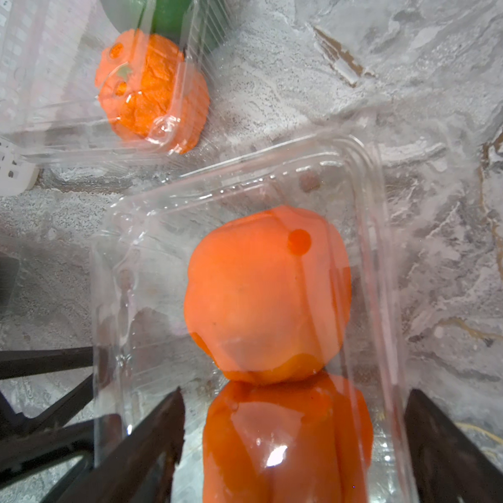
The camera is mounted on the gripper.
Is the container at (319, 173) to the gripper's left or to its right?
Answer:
right
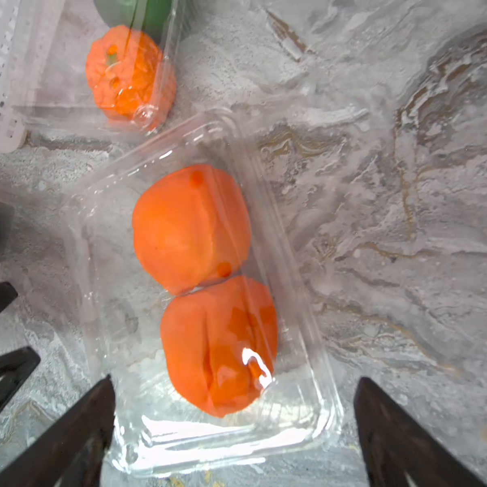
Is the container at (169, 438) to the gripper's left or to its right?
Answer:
left
